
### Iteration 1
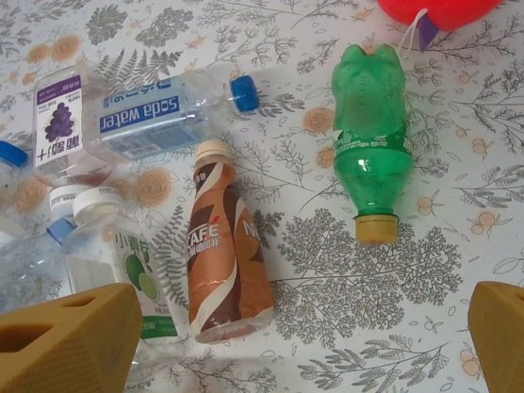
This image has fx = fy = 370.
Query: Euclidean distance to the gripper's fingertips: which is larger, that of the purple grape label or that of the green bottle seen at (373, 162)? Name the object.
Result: The purple grape label.
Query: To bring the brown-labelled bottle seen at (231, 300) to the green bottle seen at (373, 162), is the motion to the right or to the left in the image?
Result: Right.
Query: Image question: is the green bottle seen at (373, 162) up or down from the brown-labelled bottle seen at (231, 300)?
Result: Up.

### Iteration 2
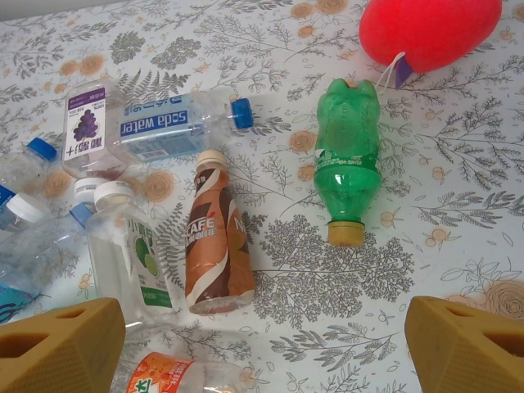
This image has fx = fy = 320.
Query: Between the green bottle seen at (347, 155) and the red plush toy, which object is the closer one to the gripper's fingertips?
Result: The green bottle.
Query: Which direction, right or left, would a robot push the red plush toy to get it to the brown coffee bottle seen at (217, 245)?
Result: Left.
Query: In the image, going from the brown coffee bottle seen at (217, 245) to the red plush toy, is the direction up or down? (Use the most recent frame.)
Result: Up.
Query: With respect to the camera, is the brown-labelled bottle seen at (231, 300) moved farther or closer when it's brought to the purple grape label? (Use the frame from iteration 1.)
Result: Farther.
